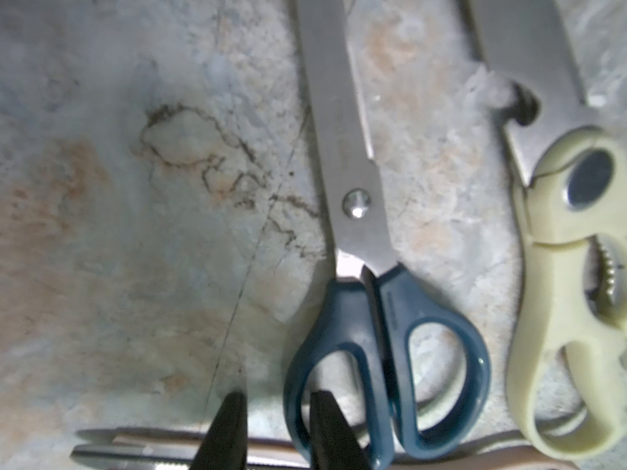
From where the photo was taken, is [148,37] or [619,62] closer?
[148,37]

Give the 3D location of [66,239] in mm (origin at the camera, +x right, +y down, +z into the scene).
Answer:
(-64, 1, 67)

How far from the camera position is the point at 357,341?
8.7 centimetres

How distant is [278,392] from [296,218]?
0.191 ft

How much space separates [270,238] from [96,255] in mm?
47

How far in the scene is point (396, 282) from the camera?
0.280ft

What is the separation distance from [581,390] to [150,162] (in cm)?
16.7

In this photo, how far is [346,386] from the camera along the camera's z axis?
0.102 metres

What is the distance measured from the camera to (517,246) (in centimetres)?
10.2

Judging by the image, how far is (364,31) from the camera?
2.85 inches

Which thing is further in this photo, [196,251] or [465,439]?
[465,439]

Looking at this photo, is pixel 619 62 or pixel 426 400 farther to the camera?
pixel 426 400

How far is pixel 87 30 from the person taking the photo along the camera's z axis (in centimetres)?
5.7

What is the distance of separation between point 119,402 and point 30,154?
0.073m

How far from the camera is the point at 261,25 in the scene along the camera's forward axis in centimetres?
6.6

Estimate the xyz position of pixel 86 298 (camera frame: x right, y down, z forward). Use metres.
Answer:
(-0.064, 0.017, 0.073)

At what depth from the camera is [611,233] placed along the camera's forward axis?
0.307 feet

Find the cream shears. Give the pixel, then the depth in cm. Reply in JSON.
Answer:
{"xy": [584, 229], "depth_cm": 9.0}

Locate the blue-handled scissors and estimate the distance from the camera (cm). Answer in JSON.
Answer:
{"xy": [362, 229], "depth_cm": 8.2}
